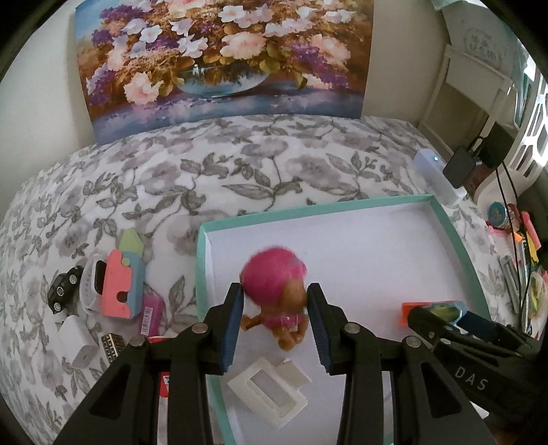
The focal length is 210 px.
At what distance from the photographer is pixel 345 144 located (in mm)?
307

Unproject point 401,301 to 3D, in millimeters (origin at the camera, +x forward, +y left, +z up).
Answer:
(173, -128, -65)

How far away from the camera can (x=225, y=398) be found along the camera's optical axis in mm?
129

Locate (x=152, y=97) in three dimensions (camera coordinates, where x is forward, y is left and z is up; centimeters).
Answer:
(28.7, 22.7, 26.1)

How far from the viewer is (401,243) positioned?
20.8 cm

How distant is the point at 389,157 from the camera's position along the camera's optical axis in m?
0.301

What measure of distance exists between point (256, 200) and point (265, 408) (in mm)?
202

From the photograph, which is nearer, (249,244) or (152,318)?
(152,318)

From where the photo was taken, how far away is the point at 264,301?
106 millimetres

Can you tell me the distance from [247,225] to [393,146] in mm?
321

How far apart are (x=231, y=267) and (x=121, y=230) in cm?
15.3

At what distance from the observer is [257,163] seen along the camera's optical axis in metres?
0.271

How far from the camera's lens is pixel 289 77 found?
0.301m

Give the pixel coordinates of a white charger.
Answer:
[77, 339]

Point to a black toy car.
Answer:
(63, 288)

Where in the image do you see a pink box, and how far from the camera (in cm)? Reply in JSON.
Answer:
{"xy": [152, 313], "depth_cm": 15.5}

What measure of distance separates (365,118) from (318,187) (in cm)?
27.8

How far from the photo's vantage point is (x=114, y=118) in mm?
290

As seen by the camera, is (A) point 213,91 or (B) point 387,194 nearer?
(B) point 387,194

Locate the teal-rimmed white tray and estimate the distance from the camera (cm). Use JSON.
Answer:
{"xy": [453, 234], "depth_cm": 19.2}

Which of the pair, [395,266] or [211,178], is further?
[211,178]
